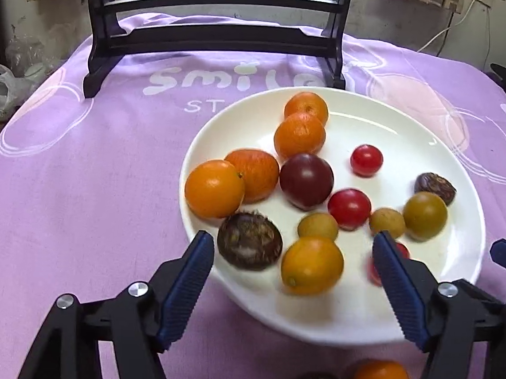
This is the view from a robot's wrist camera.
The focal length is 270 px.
Between the white plate seen at (385,314) and the dark wooden stand seen at (217,39), the one lying at greater depth is the dark wooden stand.
The yellow-orange fruit seen at (312,265) lies at roughly 15 cm from the camera.
The width across the dark plum seen at (306,181) works out to 4 cm.
